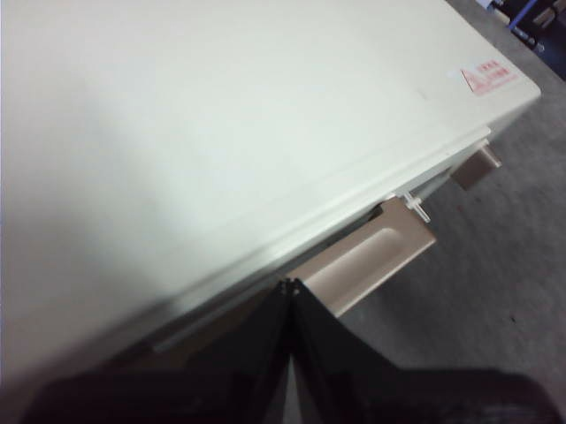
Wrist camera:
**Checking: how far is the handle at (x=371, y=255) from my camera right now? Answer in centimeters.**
Around 15.5 centimetres

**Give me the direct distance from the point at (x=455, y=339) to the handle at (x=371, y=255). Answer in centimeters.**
Around 27.4 centimetres

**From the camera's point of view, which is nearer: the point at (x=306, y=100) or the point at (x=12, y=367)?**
The point at (x=12, y=367)

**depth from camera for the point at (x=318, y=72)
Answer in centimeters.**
Around 18.6 centimetres

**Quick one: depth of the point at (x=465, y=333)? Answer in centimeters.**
Around 38.4 centimetres

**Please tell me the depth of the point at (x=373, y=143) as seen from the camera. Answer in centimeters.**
Around 17.4 centimetres

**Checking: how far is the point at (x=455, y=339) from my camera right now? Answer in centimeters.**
Around 37.7 centimetres

